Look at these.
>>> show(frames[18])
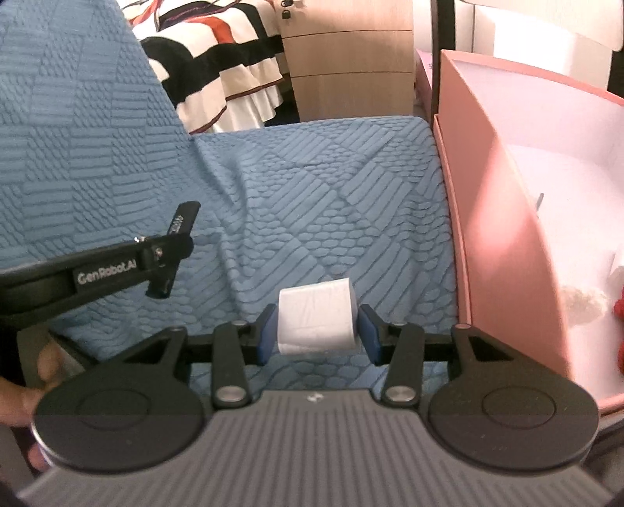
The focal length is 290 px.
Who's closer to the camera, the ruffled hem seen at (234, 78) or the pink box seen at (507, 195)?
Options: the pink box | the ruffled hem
the pink box
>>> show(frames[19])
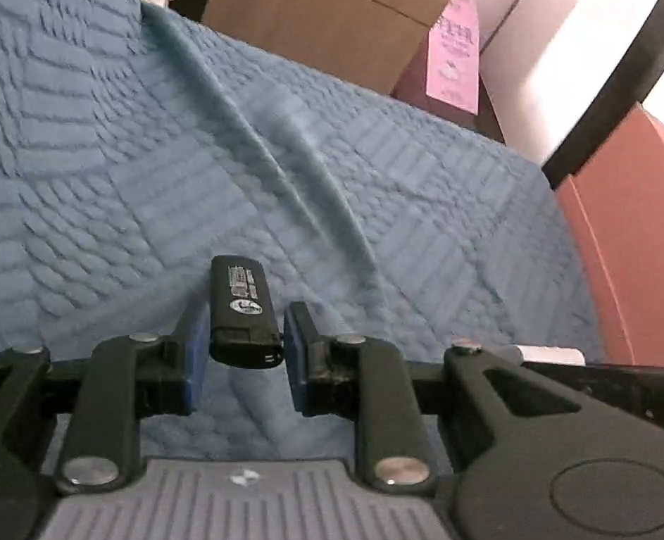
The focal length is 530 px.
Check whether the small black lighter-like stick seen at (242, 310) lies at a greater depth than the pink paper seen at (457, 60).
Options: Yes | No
No
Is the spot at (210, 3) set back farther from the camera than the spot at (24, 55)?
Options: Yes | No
Yes
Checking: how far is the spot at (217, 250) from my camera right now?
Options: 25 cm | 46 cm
25 cm
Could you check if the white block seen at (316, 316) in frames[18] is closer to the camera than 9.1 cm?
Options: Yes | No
No
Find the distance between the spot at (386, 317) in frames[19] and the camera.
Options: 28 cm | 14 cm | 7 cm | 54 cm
28 cm
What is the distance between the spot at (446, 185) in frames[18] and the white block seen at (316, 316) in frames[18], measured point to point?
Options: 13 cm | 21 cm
21 cm
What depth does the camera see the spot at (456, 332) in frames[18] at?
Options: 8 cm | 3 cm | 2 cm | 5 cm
8 cm
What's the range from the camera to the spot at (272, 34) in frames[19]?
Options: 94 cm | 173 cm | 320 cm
94 cm
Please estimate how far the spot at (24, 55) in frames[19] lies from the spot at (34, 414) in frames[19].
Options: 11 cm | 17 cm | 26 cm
17 cm
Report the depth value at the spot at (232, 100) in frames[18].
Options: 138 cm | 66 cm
66 cm
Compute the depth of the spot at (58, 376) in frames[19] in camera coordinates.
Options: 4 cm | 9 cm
9 cm
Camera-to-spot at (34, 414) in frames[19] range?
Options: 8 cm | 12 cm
8 cm
